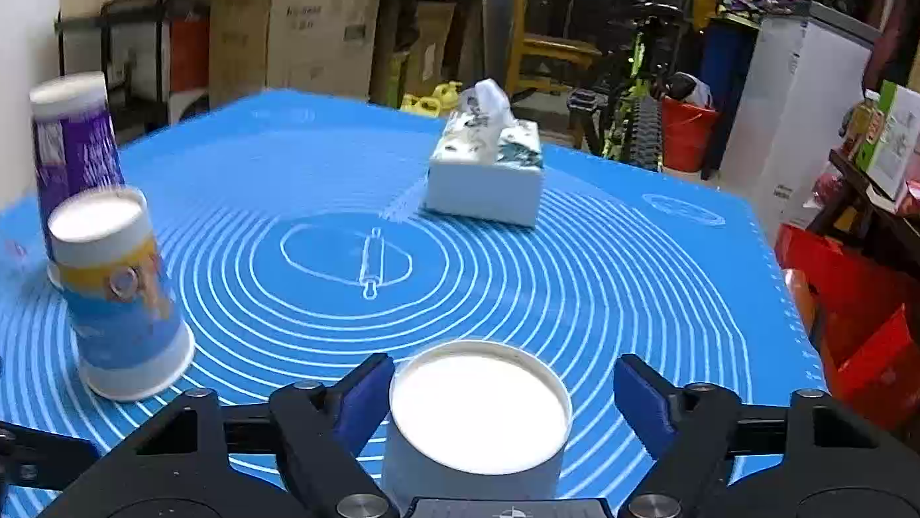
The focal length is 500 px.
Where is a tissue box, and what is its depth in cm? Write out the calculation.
Location: (482, 182)
Edges: (430, 160), (542, 176)
Size in the image = √((542 − 430)² + (176 − 160)²) = 113 px
Real size ≈ 8.4 cm
Distance from the camera = focal length × real size ÷ size in the image = 500 × 8.4 ÷ 113 = 37.2 cm
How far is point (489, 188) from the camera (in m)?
0.369
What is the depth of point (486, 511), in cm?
5.7
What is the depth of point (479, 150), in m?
0.369
